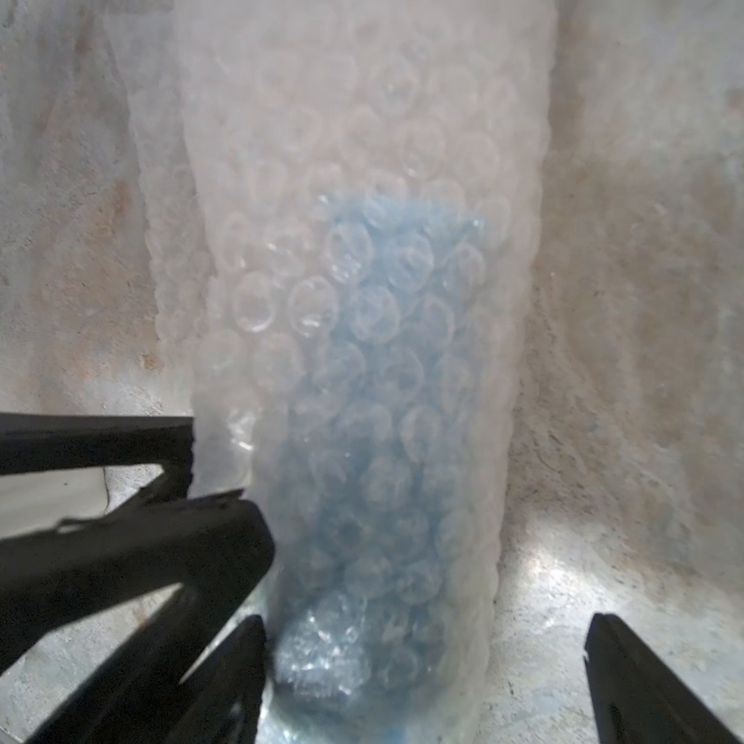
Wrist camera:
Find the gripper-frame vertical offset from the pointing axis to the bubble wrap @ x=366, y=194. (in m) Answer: up by 0.084 m
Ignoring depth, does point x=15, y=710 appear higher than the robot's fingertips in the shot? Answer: no
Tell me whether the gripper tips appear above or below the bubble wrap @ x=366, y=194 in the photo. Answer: below
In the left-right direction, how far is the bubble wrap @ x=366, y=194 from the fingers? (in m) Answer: left by 0.012 m
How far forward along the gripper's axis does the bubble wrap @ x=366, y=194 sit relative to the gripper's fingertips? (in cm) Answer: ~2.2 cm
